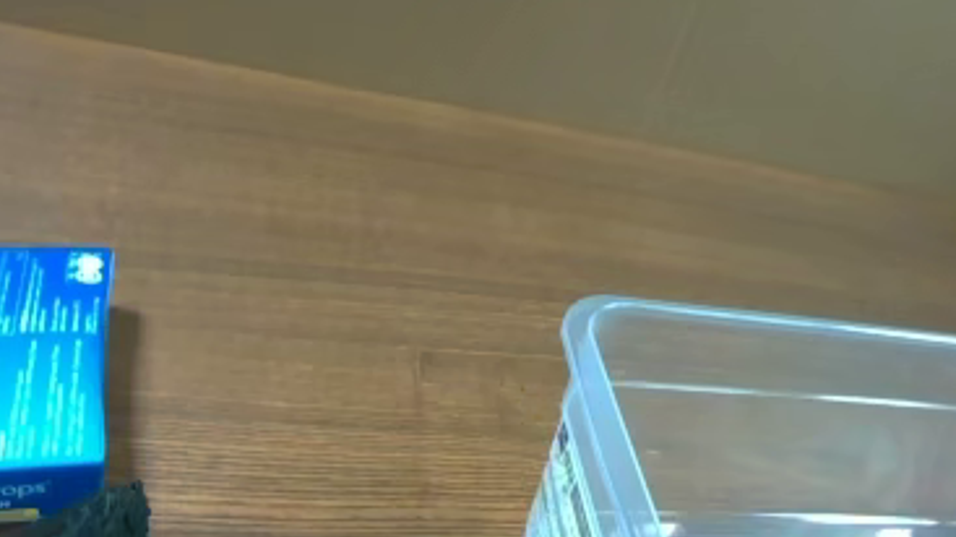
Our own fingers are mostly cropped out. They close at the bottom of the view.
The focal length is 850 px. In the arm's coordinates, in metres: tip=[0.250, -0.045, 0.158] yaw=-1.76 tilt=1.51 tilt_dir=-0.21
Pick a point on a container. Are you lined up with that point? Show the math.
Container: at (785, 447)
Spot straight below the gripper: below the picture
Offset right in the picture ≈ 0.134 m
Offset up in the picture ≈ 0.184 m
Picture right, in the arm's axes = (cos(yaw), sin(yaw)) = (cos(-1.76), sin(-1.76)) = (-0.188, -0.982)
Picture up, in the arm's axes = (-sin(yaw), cos(yaw)) = (0.982, -0.188)
Move = offset right * picture right + offset up * picture up = 0.134 * (-0.188, -0.982) + 0.184 * (0.982, -0.188) = (0.155, -0.166) m
Target = tip + move = (0.250, -0.045) + (0.155, -0.166) = (0.405, -0.211) m
Length of the move = sqrt(0.155^2 + (-0.166)^2) = 0.227 m
Lined up (within 0.02 m)? 0.227 >= 0.02, so no
